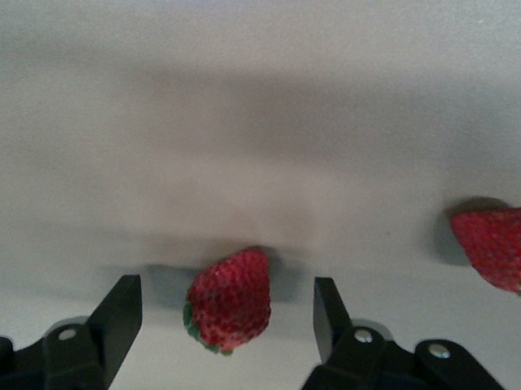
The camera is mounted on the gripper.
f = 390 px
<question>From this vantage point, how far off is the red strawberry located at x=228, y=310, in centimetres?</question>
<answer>13.3 cm</answer>
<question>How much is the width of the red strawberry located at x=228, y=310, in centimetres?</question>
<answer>3.4 cm</answer>
